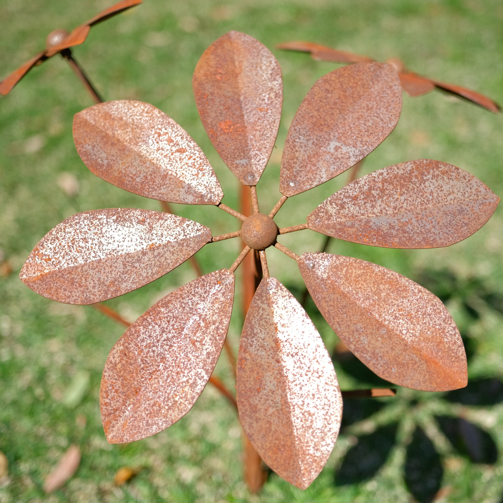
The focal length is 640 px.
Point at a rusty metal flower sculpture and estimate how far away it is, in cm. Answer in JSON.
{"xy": [273, 313], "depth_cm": 44.7}
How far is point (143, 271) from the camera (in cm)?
45.1
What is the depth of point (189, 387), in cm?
42.8
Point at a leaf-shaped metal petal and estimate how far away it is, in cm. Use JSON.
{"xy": [286, 386], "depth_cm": 42.8}
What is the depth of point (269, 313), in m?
0.447
